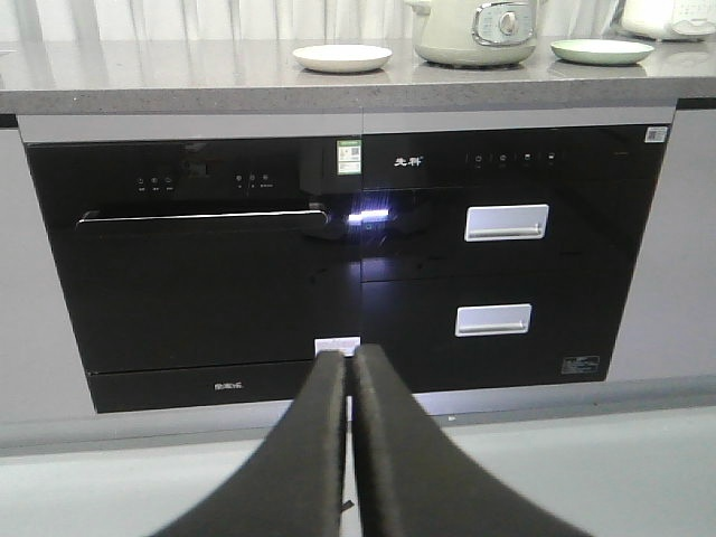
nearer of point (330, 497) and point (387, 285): Point (330, 497)
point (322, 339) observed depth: 119.3 cm
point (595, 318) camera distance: 123.4 cm
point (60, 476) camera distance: 121.8 cm
